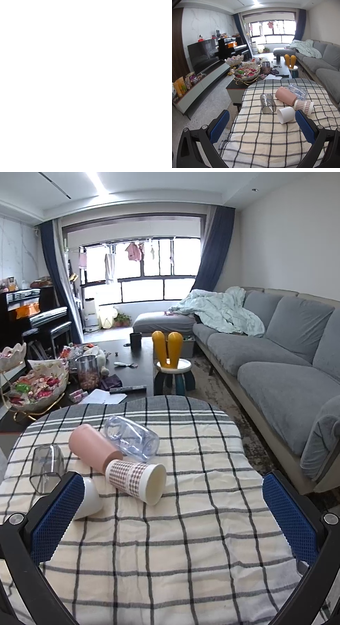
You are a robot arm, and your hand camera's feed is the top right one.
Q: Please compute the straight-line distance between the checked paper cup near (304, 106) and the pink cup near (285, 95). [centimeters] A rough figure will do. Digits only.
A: 11
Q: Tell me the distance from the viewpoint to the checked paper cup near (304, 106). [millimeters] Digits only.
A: 301
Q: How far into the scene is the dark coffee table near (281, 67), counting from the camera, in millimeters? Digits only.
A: 1107
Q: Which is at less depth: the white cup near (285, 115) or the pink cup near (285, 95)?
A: white cup
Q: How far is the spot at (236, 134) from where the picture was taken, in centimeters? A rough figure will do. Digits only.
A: 29
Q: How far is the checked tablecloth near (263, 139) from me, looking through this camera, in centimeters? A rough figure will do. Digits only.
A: 26
